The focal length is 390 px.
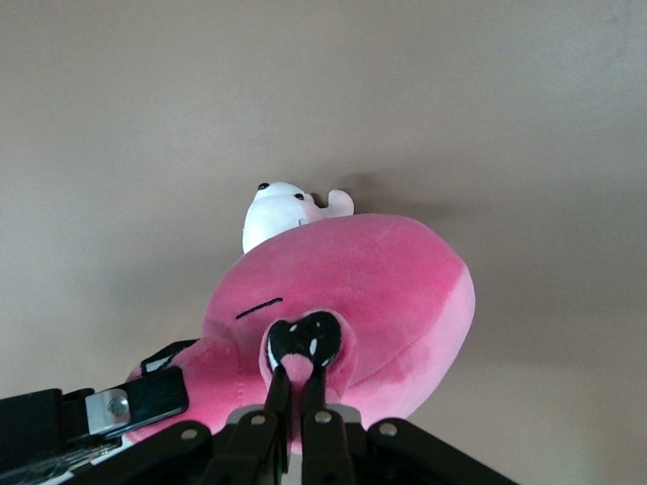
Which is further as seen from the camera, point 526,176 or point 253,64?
point 253,64

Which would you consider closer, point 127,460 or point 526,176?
point 127,460

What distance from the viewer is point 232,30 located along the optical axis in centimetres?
54.2

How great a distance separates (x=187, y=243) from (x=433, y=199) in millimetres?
434

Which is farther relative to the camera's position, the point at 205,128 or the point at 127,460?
the point at 205,128

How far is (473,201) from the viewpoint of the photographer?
495mm

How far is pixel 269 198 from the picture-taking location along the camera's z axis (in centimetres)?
43.9

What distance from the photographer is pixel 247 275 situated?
0.205 meters

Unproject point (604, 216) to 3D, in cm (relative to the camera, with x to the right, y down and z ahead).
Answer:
(32.1, -3.2, 44.7)

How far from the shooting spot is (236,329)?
0.191 metres

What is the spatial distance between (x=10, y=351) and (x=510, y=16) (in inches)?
53.76

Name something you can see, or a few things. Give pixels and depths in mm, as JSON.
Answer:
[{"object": "toy", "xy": [384, 284], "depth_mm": 179}]

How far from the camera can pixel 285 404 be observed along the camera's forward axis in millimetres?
130

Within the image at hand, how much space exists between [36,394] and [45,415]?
0.033ft

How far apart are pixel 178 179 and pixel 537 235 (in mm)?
550

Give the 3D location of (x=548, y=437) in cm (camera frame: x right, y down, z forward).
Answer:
(32.2, 28.0, 56.1)

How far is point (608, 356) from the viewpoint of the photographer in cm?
49.5

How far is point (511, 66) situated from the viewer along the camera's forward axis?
435 mm
